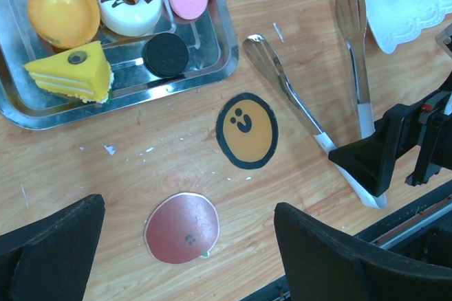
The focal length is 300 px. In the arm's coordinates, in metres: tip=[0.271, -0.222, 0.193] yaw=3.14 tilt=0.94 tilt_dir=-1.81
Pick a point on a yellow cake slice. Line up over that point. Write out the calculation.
Yellow cake slice: pixel (73, 73)
Where the gripper would land: (139, 189)
Error right in the image ≈ -0.066 m
Error up in the image ≈ 0.102 m
Image right, in the arm's axes = (cos(yaw), sin(yaw)) = (cos(3.14), sin(3.14)) = (-1.000, 0.002)
Image up, in the arm's axes = (-sin(yaw), cos(yaw)) = (-0.002, -1.000)
Move = error right * image right + error up * image up = -0.066 * (-1.000, 0.002) + 0.102 * (-0.002, -1.000) = (0.066, -0.102) m
Goal = tip + move = (0.271, -0.222) + (0.066, -0.102) = (0.337, -0.324) m
Length of the move = sqrt(0.066^2 + (-0.102)^2) = 0.121 m
Already lined up (within 0.02 m)? 0.121 >= 0.02, so no
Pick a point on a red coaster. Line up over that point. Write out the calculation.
Red coaster: pixel (181, 233)
Where the gripper would land: (139, 189)
Error right in the image ≈ 0.048 m
Error up in the image ≈ -0.051 m
Image right, in the arm's axes = (cos(yaw), sin(yaw)) = (cos(3.14), sin(3.14)) = (-1.000, 0.002)
Image up, in the arm's axes = (-sin(yaw), cos(yaw)) = (-0.002, -1.000)
Move = error right * image right + error up * image up = 0.048 * (-1.000, 0.002) + (-0.051) * (-0.002, -1.000) = (-0.048, 0.051) m
Goal = tip + move = (0.271, -0.222) + (-0.048, 0.051) = (0.223, -0.171) m
Length of the move = sqrt((-0.048)^2 + 0.051^2) = 0.070 m
Already lined up (within 0.02 m)? 0.070 >= 0.02, so no
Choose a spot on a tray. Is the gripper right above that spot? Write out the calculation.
Tray: pixel (9, 45)
Where the gripper would land: (139, 189)
Error right in the image ≈ -0.129 m
Error up in the image ≈ 0.138 m
Image right, in the arm's axes = (cos(yaw), sin(yaw)) = (cos(3.14), sin(3.14)) = (-1.000, 0.002)
Image up, in the arm's axes = (-sin(yaw), cos(yaw)) = (-0.002, -1.000)
Move = error right * image right + error up * image up = -0.129 * (-1.000, 0.002) + 0.138 * (-0.002, -1.000) = (0.129, -0.138) m
Goal = tip + move = (0.271, -0.222) + (0.129, -0.138) = (0.400, -0.360) m
Length of the move = sqrt(0.129^2 + (-0.138)^2) = 0.189 m
Lined up (within 0.02 m)? 0.189 >= 0.02, so no
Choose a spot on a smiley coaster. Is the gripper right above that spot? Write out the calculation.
Smiley coaster: pixel (245, 120)
Where the gripper would land: (139, 189)
Error right in the image ≈ 0.125 m
Error up in the image ≈ 0.084 m
Image right, in the arm's axes = (cos(yaw), sin(yaw)) = (cos(3.14), sin(3.14)) = (-1.000, 0.002)
Image up, in the arm's axes = (-sin(yaw), cos(yaw)) = (-0.002, -1.000)
Move = error right * image right + error up * image up = 0.125 * (-1.000, 0.002) + 0.084 * (-0.002, -1.000) = (-0.125, -0.084) m
Goal = tip + move = (0.271, -0.222) + (-0.125, -0.084) = (0.146, -0.306) m
Length of the move = sqrt((-0.125)^2 + (-0.084)^2) = 0.151 m
Lined up (within 0.02 m)? 0.151 >= 0.02, so no
